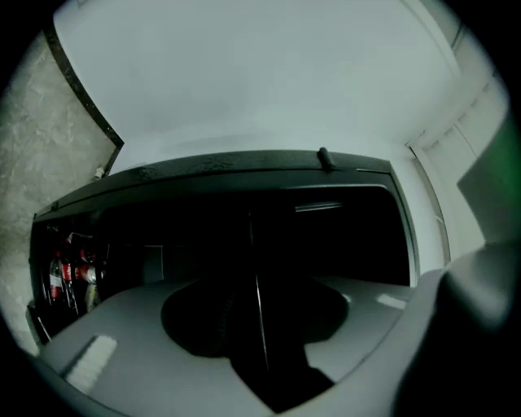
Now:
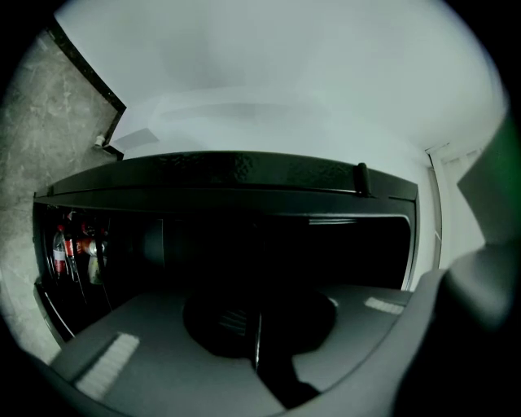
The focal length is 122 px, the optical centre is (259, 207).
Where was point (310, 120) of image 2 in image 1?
[293, 143]
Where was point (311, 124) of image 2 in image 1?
[294, 146]
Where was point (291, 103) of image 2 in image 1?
[274, 131]
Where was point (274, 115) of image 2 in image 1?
[260, 143]
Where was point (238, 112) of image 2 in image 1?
[227, 145]
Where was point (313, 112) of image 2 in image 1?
[294, 136]
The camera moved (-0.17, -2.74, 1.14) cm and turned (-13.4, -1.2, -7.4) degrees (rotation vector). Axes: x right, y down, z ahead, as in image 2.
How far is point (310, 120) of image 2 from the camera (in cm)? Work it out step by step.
Match in image 1: (293, 143)
Lens distortion: too large to triangulate
Depth ≈ 50.7 cm
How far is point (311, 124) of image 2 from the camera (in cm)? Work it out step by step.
Match in image 1: (294, 146)
Lens distortion: too large to triangulate
Depth ≈ 50.7 cm
